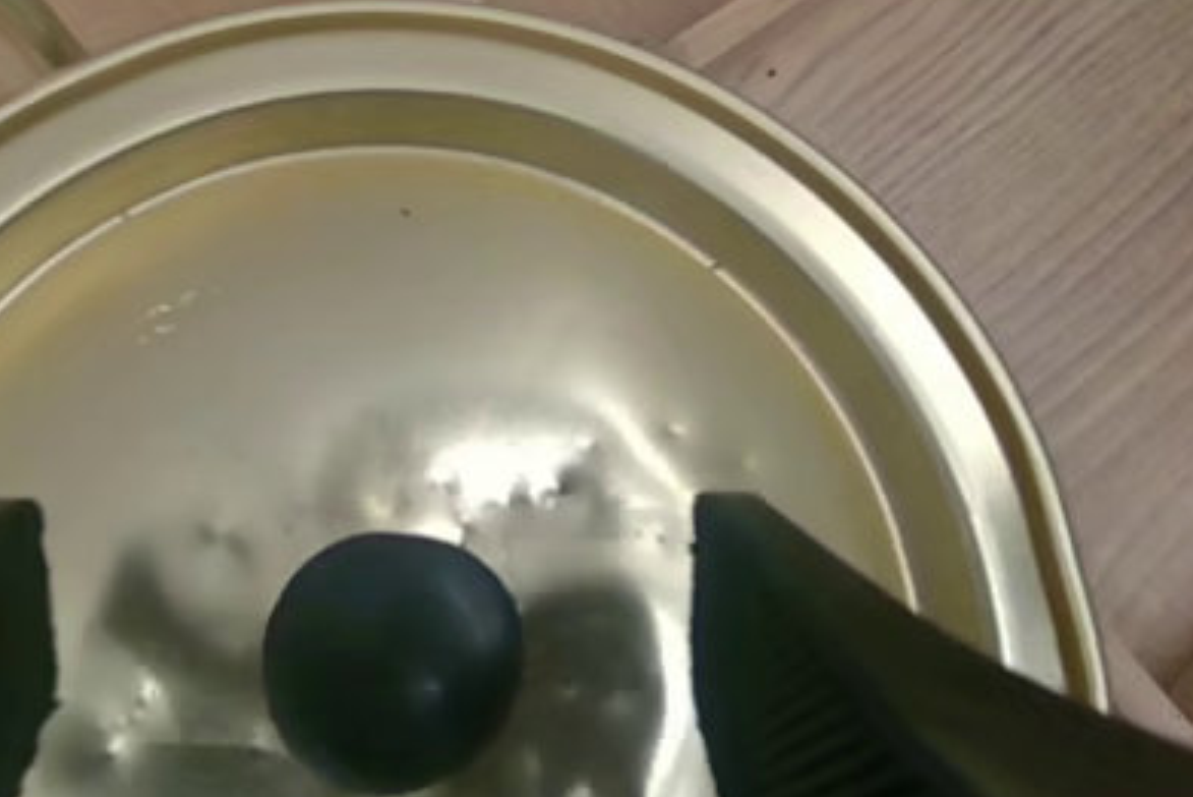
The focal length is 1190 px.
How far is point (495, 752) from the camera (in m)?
0.13
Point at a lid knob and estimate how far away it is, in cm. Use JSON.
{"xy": [395, 658], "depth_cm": 11.3}
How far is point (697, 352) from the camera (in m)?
0.16
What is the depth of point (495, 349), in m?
0.15
